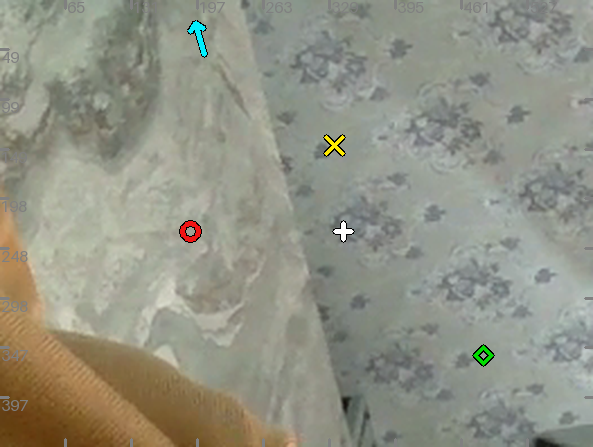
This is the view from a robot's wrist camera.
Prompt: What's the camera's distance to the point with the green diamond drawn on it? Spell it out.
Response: sixty-four centimetres

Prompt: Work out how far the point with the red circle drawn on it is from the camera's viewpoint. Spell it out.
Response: thirty-nine centimetres

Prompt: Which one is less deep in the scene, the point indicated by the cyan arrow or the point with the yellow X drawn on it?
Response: the point indicated by the cyan arrow

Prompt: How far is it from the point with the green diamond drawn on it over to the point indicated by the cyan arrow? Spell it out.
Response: thirty-four centimetres

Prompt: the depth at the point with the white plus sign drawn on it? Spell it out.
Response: sixty-two centimetres

